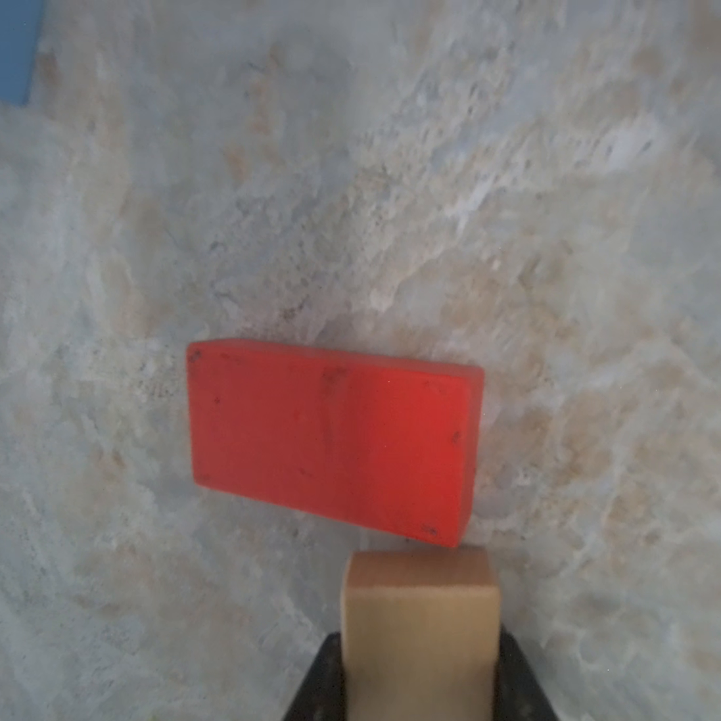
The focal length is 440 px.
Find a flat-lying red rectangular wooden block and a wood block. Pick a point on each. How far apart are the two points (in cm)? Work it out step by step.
Flat-lying red rectangular wooden block: at (345, 436), depth ≈ 8.3 cm
Wood block: at (424, 598), depth ≈ 7.9 cm
Offset across the image ≈ 3.1 cm
Depth offset = 8.3 - 7.9 = 0.4 cm
Straight-line distance = √(offset across the image² + depth offset²) = √(3.1² + 0.4²) = 3.1 cm
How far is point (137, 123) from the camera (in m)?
0.104
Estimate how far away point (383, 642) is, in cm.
8.1
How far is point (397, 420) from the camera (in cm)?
7.9
